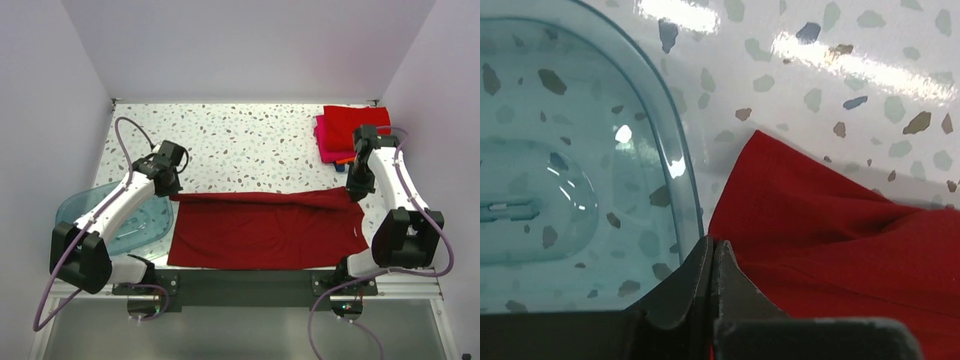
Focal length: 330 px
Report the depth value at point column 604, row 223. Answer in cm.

25.6 cm

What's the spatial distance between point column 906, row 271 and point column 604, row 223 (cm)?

21.9 cm

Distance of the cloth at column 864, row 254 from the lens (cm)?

21.4 cm

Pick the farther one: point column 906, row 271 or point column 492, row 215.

Point column 492, row 215

